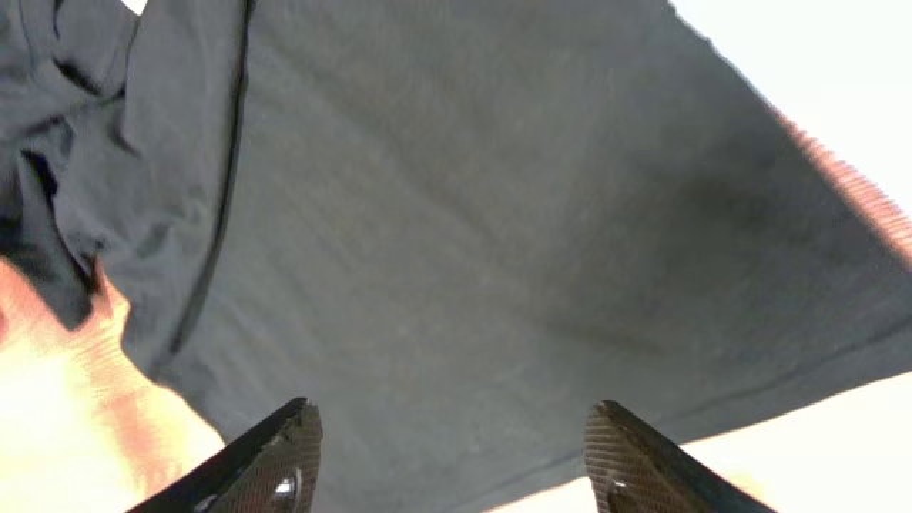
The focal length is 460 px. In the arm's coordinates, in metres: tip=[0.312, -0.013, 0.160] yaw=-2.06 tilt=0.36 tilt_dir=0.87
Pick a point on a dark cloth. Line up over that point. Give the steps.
Dark cloth: pixel (539, 232)
Spot straight below the gripper: (565, 216)
Gap right in the image ≈ -0.013 m
Gap up in the image ≈ -0.012 m
Image right, in the arm's axes = (cos(yaw), sin(yaw)) = (cos(-2.06), sin(-2.06)) = (-0.470, -0.883)
Image up, in the arm's axes = (-sin(yaw), cos(yaw)) = (0.883, -0.470)
Move = gap right × image right + gap up × image up = -0.013 × (-0.470, -0.883) + (-0.012) × (0.883, -0.470) = (-0.004, 0.017) m
New position = tip + move = (0.312, -0.013) + (-0.004, 0.017) = (0.308, 0.004) m
Distance to move = √((-0.004)² + 0.017²) = 0.017 m
Lined up to begin with (within 0.02 m)? 0.017 < 0.02, so yes
